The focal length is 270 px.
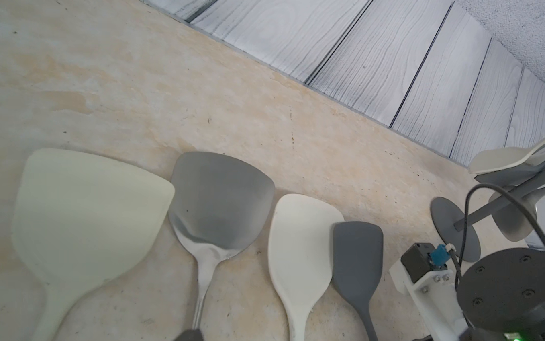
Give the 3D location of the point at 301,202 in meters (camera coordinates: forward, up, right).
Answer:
(0.352, -0.040, 0.041)

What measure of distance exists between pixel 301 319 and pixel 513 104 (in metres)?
0.694

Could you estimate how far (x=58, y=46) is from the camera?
0.350 metres

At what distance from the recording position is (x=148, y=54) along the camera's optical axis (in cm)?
40.1

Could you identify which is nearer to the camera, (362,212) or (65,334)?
(65,334)

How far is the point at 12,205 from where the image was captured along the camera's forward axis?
0.817 feet

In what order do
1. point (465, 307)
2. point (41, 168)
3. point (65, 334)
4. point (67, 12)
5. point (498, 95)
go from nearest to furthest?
point (465, 307)
point (65, 334)
point (41, 168)
point (67, 12)
point (498, 95)

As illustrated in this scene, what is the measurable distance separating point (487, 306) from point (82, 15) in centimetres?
49.5

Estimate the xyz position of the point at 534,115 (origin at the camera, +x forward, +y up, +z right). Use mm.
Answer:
(574, 134, 665)

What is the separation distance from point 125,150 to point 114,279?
123mm

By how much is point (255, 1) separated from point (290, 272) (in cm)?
39.2

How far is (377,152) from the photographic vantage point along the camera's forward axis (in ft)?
1.668

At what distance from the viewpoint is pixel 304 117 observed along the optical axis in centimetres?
46.8

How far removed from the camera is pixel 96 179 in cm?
25.2

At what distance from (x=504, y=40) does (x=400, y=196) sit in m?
0.373

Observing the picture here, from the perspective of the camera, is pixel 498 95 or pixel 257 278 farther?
pixel 498 95

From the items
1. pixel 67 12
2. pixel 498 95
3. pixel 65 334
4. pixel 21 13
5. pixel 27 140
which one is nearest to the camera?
pixel 65 334

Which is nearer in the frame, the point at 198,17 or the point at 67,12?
the point at 67,12

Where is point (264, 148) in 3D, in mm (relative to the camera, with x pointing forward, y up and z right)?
(389, 27, -7)

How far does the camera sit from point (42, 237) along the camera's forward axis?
0.229m

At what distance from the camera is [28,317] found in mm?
211

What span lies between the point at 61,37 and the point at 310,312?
0.393m

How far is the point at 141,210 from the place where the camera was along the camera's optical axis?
0.255 m
